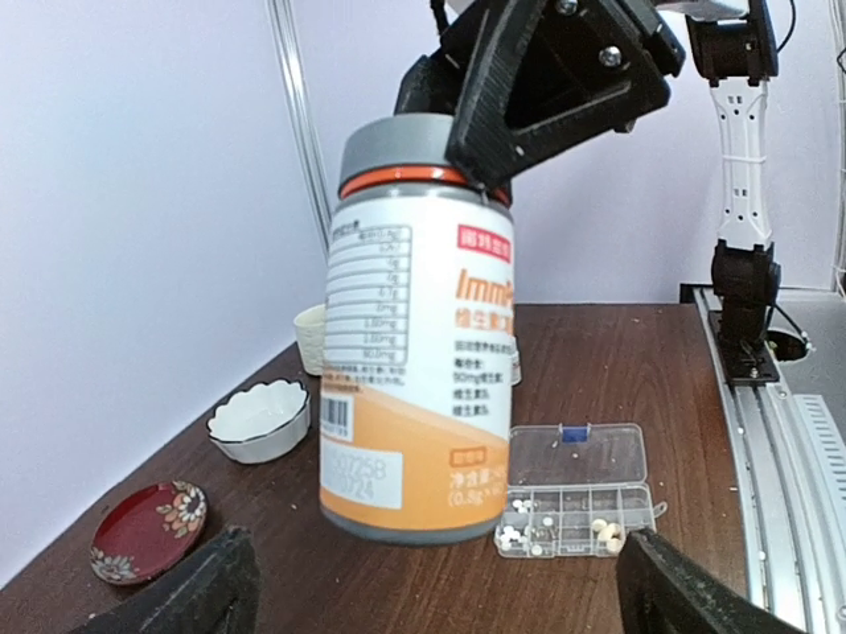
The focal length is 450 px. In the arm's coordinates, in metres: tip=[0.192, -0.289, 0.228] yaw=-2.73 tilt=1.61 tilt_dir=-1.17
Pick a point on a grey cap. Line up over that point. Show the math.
Grey cap: at (401, 139)
Going straight down, the gripper lands at: (439, 561)
Gap right in the picture ≈ 0.010 m (measured in the arm's xy plane; from this camera angle, the point appears left of the landing spot)
Gap up in the picture ≈ 0.043 m
Picture right, in the arm's axes = (cos(yaw), sin(yaw)) = (cos(-2.73), sin(-2.73)) = (-0.916, -0.400)
Picture up, in the arm's axes = (-sin(yaw), cos(yaw)) = (0.400, -0.916)
Move = gap right × picture right + gap up × picture up = 0.010 × (-0.916, -0.400) + 0.043 × (0.400, -0.916) = (0.008, -0.043) m
New position = tip + move = (0.192, -0.289) + (0.008, -0.043) = (0.200, -0.332) m
Distance to move = √(0.008² + (-0.043)²) = 0.044 m
Lined up before the move (within 0.02 m)? 0.044 ≥ 0.02, so no
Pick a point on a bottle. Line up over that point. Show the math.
Bottle: at (415, 386)
Going straight down, the gripper lands at: (439, 561)
Gap right in the picture ≈ 0.004 m
Gap up in the picture ≈ 0.016 m
Picture right, in the arm's axes = (cos(yaw), sin(yaw)) = (cos(-2.73), sin(-2.73)) = (-0.916, -0.400)
Picture up, in the arm's axes = (-sin(yaw), cos(yaw)) = (0.400, -0.916)
Move = gap right × picture right + gap up × picture up = 0.004 × (-0.916, -0.400) + 0.016 × (0.400, -0.916) = (0.003, -0.016) m
New position = tip + move = (0.192, -0.289) + (0.003, -0.016) = (0.195, -0.305) m
Distance to move = √(0.003² + (-0.016)²) = 0.016 m
Lined up before the move (within 0.02 m)? 0.016 < 0.02, so yes
